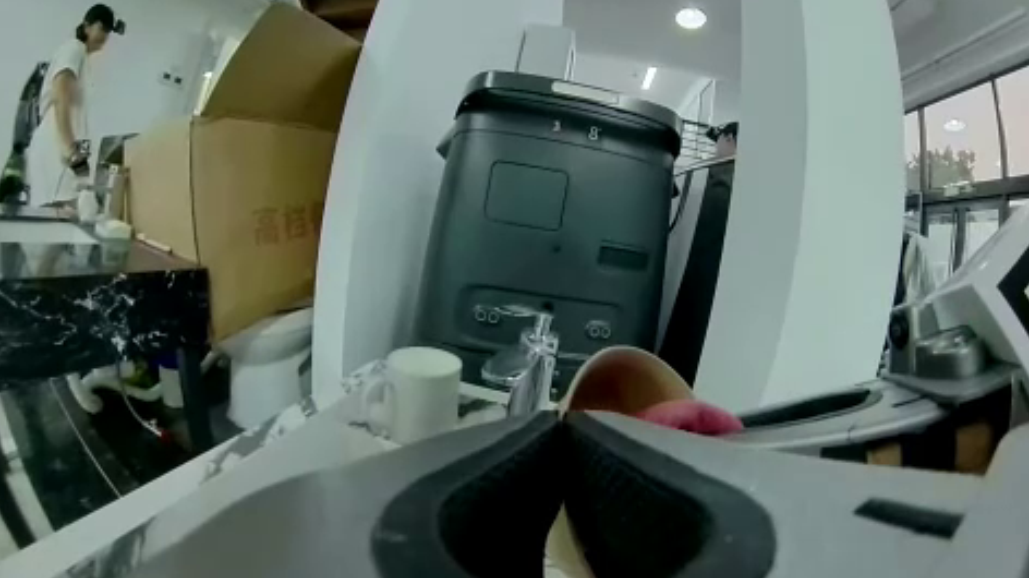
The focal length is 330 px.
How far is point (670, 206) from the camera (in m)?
0.764
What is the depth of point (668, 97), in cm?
392.8
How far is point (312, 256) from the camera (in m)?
0.763
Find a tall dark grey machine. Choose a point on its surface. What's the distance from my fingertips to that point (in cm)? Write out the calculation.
Where the fingertips would meet: pixel (576, 404), depth ≈ 11.0 cm
Tall dark grey machine: pixel (557, 221), depth ≈ 66.0 cm
Ahead = object depth − fingertip depth = 66.0 − 11.0 = 55.0 cm
Right of the fingertips ≈ -0.1 cm
Down from the fingertips ≈ -11.9 cm
Total distance = √(ahead² + right² + down²) = √(55.0² + (-0.1)² + (-11.9)²) = 56.3 cm
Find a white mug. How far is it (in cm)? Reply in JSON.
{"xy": [426, 391], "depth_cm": 32.0}
